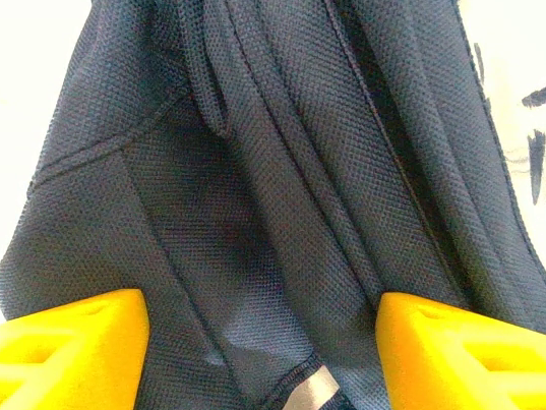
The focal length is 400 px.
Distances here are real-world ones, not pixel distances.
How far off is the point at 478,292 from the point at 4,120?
0.369 ft

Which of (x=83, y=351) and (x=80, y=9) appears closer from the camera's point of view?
(x=83, y=351)

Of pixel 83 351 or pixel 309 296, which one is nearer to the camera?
pixel 83 351

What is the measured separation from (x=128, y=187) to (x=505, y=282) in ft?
0.28

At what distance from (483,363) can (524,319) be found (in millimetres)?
28

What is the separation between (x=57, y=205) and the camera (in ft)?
0.27

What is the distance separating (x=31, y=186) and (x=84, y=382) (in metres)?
0.04

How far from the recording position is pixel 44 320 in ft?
0.24

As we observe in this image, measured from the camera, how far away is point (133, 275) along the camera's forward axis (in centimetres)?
8.8

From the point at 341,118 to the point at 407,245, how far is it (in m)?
0.03

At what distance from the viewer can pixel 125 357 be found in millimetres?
82

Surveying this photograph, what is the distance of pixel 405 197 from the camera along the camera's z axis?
8.6 centimetres

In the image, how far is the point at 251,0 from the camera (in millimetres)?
78

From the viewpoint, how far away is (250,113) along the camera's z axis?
8.4 cm

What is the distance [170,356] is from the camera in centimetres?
9.4

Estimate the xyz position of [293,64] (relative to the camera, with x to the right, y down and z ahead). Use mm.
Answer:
(4, -28, 79)

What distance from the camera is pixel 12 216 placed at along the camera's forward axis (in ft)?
0.28

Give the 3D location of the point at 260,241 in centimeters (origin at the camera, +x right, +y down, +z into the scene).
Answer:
(-0.3, 0.9, 10.4)

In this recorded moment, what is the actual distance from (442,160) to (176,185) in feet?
0.19

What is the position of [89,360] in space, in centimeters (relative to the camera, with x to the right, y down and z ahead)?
(-3.1, 2.6, 6.6)

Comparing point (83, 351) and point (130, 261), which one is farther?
point (130, 261)
